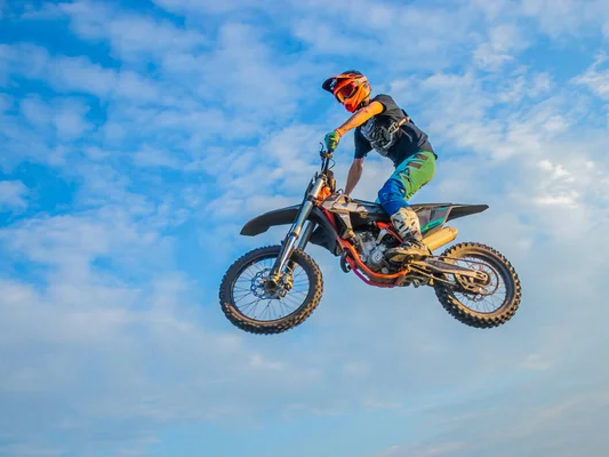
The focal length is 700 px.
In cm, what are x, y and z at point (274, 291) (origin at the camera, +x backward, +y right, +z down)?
(-812, -34, 73)

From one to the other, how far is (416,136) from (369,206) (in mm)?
1125

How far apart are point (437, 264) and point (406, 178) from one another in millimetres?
1146

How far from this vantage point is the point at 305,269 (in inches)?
329

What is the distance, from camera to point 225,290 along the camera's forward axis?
828cm

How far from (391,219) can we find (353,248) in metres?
0.60

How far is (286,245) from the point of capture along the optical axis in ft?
27.3

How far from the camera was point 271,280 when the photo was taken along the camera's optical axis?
8047mm

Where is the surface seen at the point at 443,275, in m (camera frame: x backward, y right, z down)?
(-8.66, 1.73, 0.59)

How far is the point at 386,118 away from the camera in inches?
351

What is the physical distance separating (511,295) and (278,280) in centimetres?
310

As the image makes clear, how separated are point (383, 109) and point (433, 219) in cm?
156

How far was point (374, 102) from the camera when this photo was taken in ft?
28.3

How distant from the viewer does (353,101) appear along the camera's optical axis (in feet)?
28.1

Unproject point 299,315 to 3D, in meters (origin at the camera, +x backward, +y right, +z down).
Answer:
(-8.03, -0.05, 1.00)

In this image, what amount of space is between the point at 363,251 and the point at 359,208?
583 millimetres

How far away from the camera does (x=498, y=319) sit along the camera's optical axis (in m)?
8.73

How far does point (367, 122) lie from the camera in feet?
29.8
